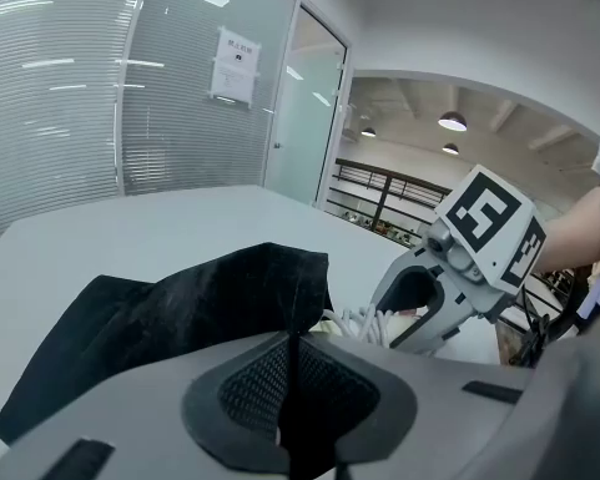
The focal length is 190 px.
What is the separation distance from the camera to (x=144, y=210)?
0.427 metres

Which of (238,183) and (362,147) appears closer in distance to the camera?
(238,183)

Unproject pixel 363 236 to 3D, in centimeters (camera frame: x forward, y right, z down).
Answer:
(52.7, 18.3, -1.1)

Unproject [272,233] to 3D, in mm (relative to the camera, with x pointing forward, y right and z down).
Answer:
(442, -65, -15)

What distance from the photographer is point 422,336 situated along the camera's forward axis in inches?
5.88

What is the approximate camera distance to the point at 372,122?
13.178 ft

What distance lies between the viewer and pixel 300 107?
1524mm

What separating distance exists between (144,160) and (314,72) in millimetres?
1656

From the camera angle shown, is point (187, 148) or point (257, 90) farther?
point (257, 90)

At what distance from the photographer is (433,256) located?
183mm

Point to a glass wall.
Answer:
(61, 94)

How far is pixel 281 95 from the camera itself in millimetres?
1205

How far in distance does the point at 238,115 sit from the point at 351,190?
169.1cm

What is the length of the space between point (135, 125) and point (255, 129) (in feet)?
2.520

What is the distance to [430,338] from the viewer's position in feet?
0.470

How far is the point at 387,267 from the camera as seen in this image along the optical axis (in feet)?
1.308

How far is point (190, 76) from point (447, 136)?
4.944 m

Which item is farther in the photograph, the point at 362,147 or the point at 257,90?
the point at 362,147
